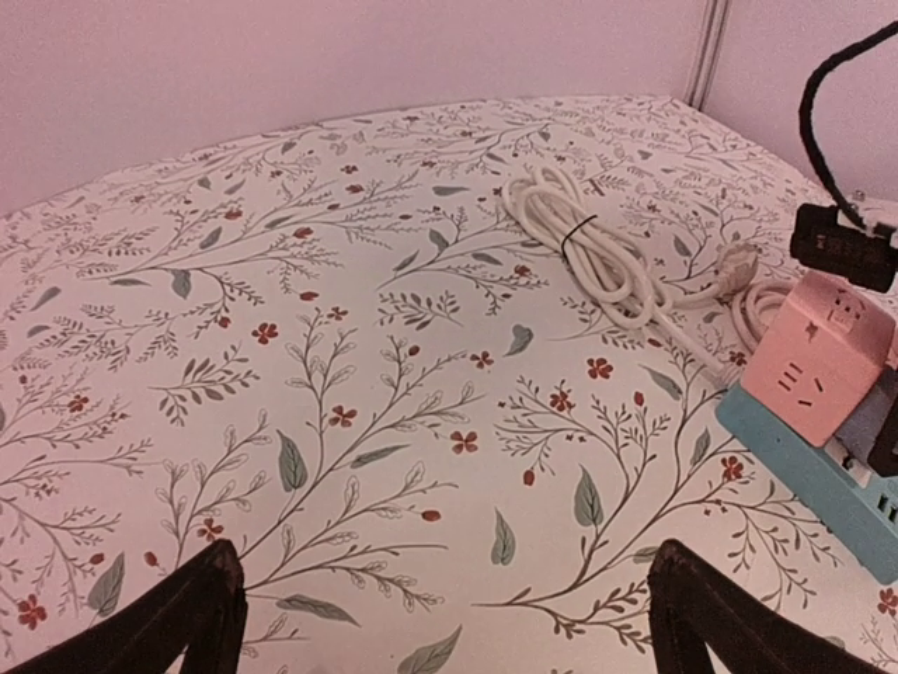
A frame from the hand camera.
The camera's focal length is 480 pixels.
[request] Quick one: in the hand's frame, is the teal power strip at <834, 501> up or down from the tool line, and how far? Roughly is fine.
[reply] down by 7 cm
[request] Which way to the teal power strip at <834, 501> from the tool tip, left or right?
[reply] right
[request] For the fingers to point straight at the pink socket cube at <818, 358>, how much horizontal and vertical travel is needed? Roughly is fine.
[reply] right by 17 cm / up by 0 cm
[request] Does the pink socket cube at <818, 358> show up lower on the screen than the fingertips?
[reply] no
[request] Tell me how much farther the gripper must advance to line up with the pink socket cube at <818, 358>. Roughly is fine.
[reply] 9 cm
